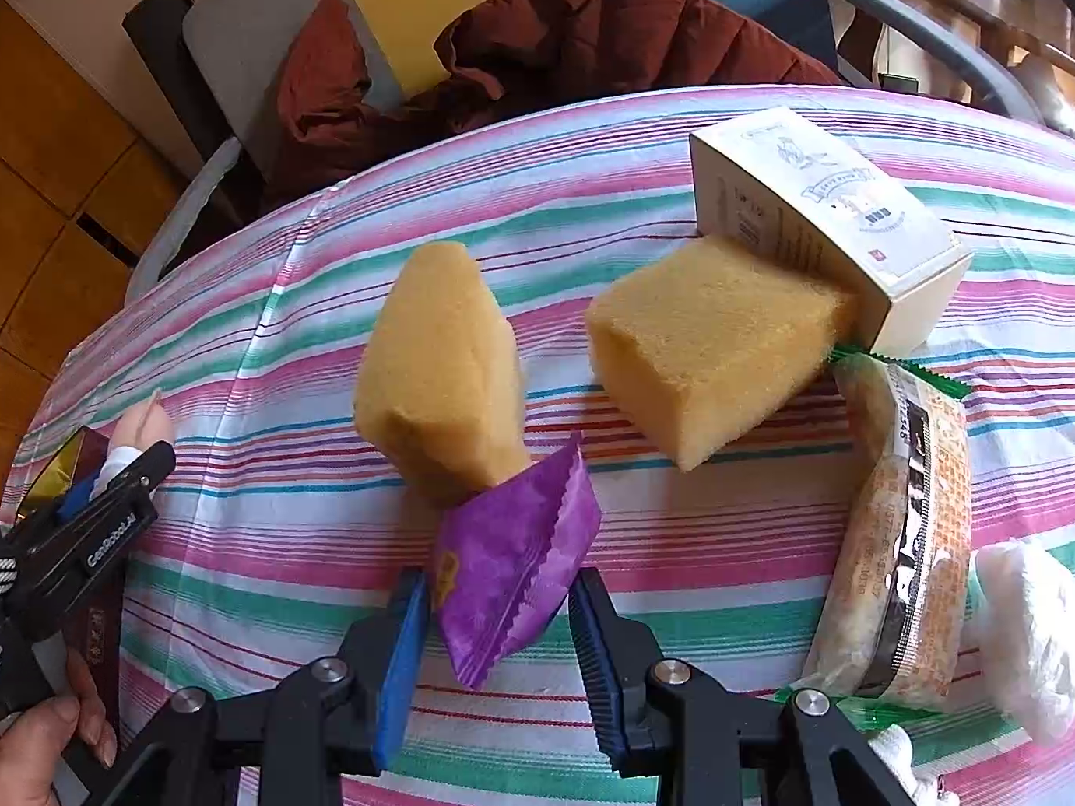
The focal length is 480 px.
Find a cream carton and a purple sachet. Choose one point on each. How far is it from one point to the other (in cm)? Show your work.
Cream carton: pixel (820, 222), depth ~ 10.3 cm
Purple sachet: pixel (508, 572), depth ~ 10.0 cm
Gap in the image plane ~ 12.9 cm
Depth gap = 10.3 - 10.0 = 0.3 cm
Distance = sqrt(gap in the image plane**2 + depth gap**2) = sqrt(12.9**2 + 0.3**2) = 12.9 cm
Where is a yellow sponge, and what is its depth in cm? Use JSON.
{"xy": [442, 369], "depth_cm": 11.2}
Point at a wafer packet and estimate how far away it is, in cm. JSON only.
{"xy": [905, 533], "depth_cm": 8.3}
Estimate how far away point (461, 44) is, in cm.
33.0
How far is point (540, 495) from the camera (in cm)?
10.6
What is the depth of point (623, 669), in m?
0.080
